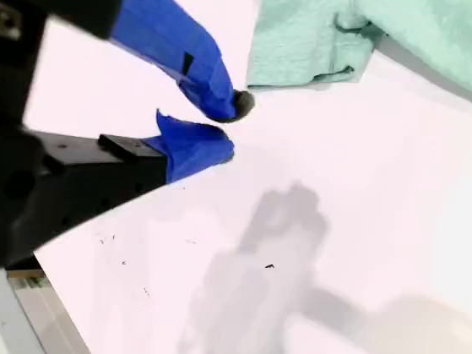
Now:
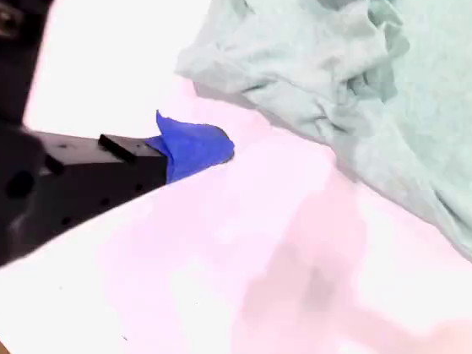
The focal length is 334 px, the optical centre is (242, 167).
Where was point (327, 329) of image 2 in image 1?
[320, 243]
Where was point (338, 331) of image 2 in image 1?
[331, 247]
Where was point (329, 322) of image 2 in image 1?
[325, 236]
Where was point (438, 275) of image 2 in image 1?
[459, 213]
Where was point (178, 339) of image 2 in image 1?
[167, 222]
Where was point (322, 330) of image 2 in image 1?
[314, 243]
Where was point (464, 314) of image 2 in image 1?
out of view
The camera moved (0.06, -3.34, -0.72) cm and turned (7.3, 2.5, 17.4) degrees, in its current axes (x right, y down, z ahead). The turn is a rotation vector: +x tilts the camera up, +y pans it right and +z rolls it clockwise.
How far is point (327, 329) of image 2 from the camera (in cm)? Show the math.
Match in image 1: (320, 243)
Lens distortion: small
Corrected for the turn = (320, 243) rotated by (-7.3, -2.5, -17.4) degrees = (333, 262)
Shift in y = 262 - 329 = -67 px
Pixels from centre = 262 - 167 = 95 px
Depth = (focal length * move down - pixels from centre * move ahead) / shift = (334 * (-3.34) - 95 * (-0.72)) / (-67) = (-1115.56 - (-68.4)) / (-67) = -1047.16 / (-67) = 15.6 cm
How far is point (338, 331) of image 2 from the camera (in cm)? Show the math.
Match in image 1: (331, 247)
Lens distortion: small
Corrected for the turn = (331, 247) rotated by (-7.3, -2.5, -17.4) degrees = (345, 262)
Shift in y = 262 - 331 = -69 px
Pixels from centre = 262 - 167 = 95 px
Depth = (focal length * move down - pixels from centre * move ahead) / shift = (334 * (-3.34) - 95 * (-0.72)) / (-69) = (-1115.56 - (-68.4)) / (-69) = -1047.16 / (-69) = 15.2 cm
